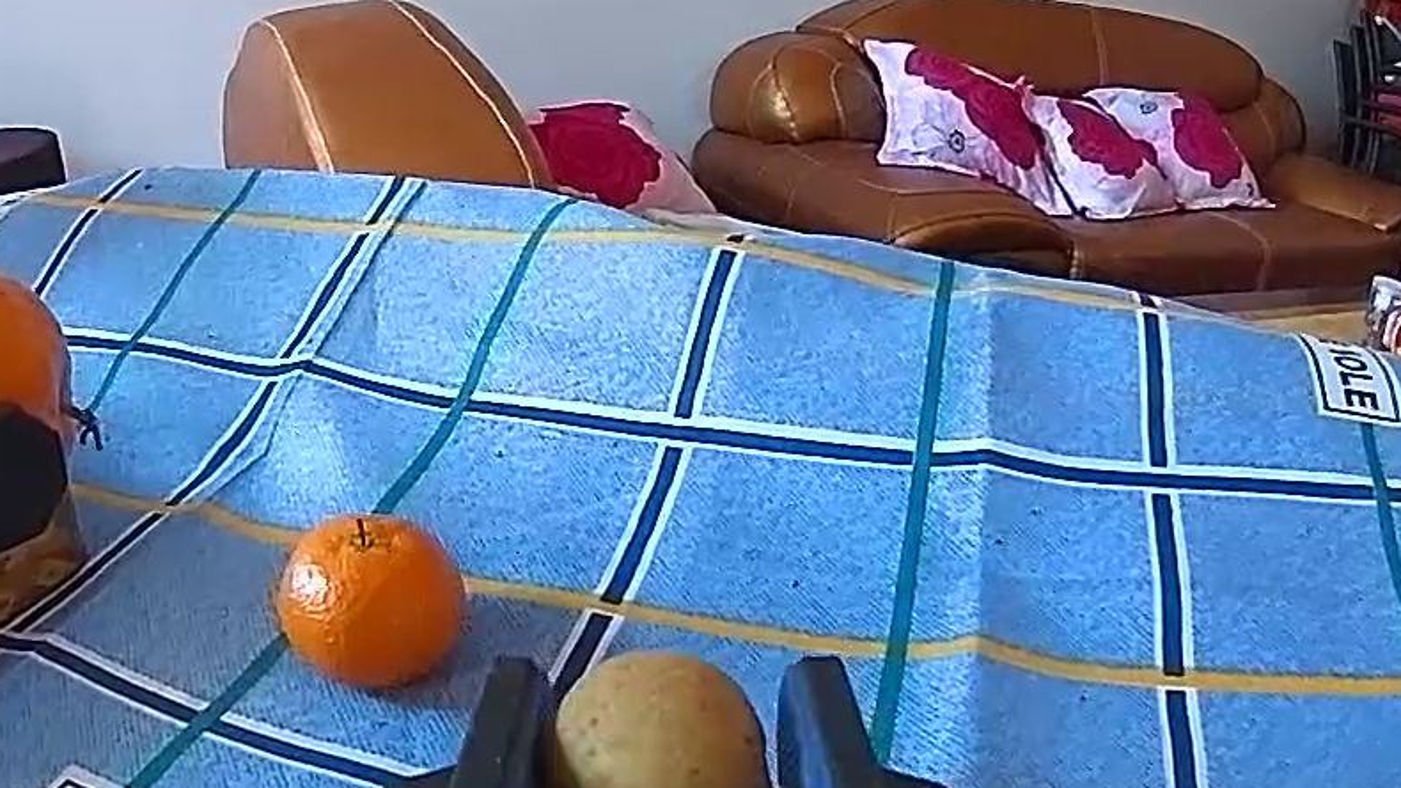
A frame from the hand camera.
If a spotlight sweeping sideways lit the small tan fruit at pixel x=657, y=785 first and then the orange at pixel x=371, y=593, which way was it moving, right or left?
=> left
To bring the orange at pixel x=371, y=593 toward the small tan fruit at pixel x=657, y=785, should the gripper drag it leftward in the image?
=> no
